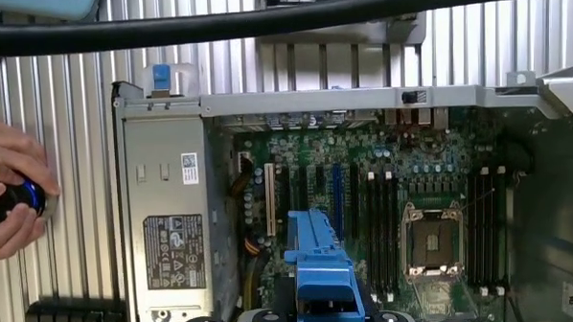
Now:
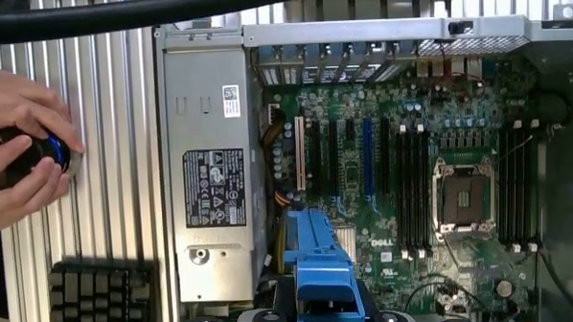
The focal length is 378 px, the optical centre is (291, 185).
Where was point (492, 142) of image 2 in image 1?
[460, 186]
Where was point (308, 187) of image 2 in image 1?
[278, 232]
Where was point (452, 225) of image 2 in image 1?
[421, 268]
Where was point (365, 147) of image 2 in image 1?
[335, 192]
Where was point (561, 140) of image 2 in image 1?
[526, 189]
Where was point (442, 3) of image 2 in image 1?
[412, 49]
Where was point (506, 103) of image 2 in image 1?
[474, 149]
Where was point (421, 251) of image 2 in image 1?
[390, 295]
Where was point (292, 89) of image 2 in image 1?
[262, 136]
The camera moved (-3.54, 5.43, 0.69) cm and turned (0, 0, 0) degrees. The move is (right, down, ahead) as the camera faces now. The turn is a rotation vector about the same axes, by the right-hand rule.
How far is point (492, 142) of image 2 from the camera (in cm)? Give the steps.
Match in image 1: (460, 186)
Lens distortion: small
Corrected for the turn = (460, 186) rotated by (0, 0, 0) degrees = (460, 186)
Disparity in y = 186 - 142 = 44 px
Pixels from centre = 186 - 185 = 1 px
Depth = (focal length · move down - pixels from centre · move ahead) / disparity = (378 · 5.43 - 1 · 0.69) / 44 = (2052.54 - 0.69) / 44 = 2051.85 / 44 = 46.6 cm
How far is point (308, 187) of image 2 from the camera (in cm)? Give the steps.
Match in image 1: (278, 232)
Lens distortion: small
Corrected for the turn = (278, 232) rotated by (0, 0, 0) degrees = (278, 232)
Disparity in y = 232 - 187 = 45 px
Pixels from centre = 232 - 185 = 47 px
Depth = (focal length · move down - pixels from centre · move ahead) / disparity = (378 · 5.43 - 47 · 0.69) / 45 = (2052.54 - 32.43) / 45 = 2020.11 / 45 = 44.9 cm
